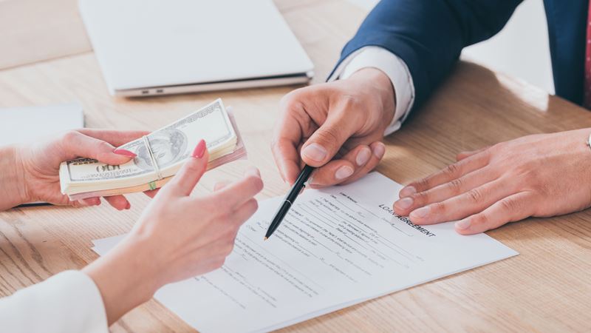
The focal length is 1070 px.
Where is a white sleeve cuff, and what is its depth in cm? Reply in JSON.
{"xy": [389, 70], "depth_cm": 101.7}
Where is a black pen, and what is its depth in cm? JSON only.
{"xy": [289, 200], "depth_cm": 85.8}
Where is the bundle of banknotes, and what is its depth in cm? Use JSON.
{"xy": [156, 155], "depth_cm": 87.0}
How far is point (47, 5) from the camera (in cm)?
126.8
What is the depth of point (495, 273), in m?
0.815
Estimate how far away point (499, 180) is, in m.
0.887
